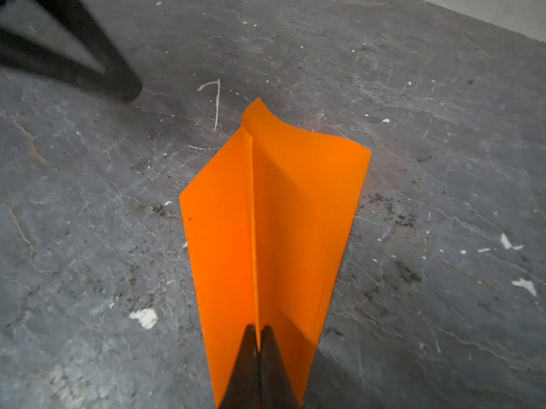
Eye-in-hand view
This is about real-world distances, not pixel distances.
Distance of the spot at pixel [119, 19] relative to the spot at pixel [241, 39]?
15.6 cm
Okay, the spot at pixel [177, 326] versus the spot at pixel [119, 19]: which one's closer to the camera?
the spot at pixel [177, 326]
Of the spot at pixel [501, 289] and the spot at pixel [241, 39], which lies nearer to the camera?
the spot at pixel [501, 289]
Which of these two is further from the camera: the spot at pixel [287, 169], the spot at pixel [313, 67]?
the spot at pixel [313, 67]
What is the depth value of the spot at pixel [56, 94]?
18.7 cm
